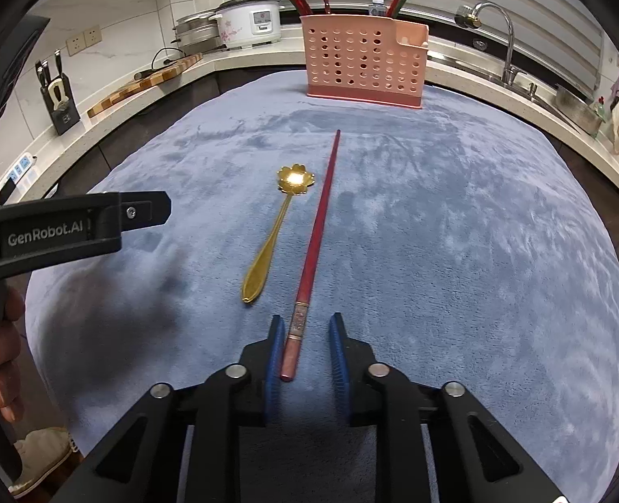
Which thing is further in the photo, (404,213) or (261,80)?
(261,80)

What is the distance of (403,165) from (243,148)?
6.25 inches

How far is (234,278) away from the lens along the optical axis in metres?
0.15

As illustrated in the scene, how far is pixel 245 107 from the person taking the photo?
1.087 feet

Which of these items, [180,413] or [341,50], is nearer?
[180,413]

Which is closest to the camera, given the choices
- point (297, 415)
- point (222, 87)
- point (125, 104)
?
point (297, 415)

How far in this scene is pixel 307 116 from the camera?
0.29 m

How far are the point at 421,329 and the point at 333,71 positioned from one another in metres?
0.37

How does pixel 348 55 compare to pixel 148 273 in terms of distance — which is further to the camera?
pixel 348 55

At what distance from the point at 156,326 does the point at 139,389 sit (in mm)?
41

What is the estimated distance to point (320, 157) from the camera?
0.721ft

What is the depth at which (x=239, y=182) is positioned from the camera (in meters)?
0.20

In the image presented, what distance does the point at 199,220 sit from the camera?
17.8cm

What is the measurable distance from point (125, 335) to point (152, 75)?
26.70 inches

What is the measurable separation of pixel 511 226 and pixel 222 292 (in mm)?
223

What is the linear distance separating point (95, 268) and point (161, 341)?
109 millimetres

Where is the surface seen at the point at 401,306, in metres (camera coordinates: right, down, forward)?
(0.050, 0.029, 0.128)

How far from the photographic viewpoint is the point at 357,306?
0.427 ft

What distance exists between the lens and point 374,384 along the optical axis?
2.81 inches

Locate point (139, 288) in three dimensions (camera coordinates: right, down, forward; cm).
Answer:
(-11.7, 2.5, 14.4)

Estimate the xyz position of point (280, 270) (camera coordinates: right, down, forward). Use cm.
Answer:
(-1.7, 1.1, 14.7)

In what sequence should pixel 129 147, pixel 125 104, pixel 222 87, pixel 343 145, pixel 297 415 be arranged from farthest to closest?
pixel 222 87
pixel 129 147
pixel 125 104
pixel 343 145
pixel 297 415

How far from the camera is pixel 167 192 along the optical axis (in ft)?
0.67
